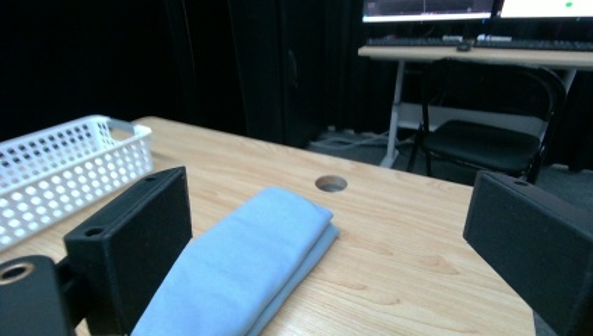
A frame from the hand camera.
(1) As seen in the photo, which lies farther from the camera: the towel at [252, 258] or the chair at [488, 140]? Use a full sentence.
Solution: Of the towel at [252, 258] and the chair at [488, 140], the more distant from the viewpoint is the chair.
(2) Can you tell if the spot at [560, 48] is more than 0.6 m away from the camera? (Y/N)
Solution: Y
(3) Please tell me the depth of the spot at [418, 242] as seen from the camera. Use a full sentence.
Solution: The distance between the camera and the spot at [418, 242] comes out to 0.353 m.
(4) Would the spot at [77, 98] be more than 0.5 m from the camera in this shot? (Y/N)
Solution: Y
